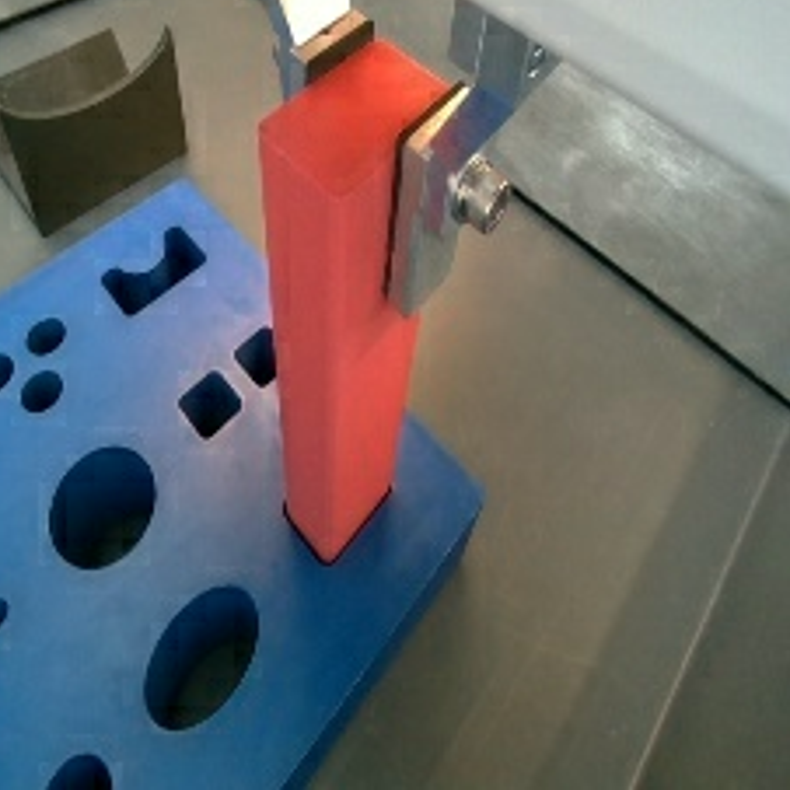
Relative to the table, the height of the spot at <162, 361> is 51 millimeters.
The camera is 263 millimeters above the table.
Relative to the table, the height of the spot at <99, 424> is 50 millimeters.
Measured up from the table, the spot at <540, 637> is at 0 millimeters.
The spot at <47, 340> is 41 millimeters above the table.
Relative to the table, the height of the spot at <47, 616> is 51 millimeters.
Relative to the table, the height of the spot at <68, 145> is 43 millimeters.
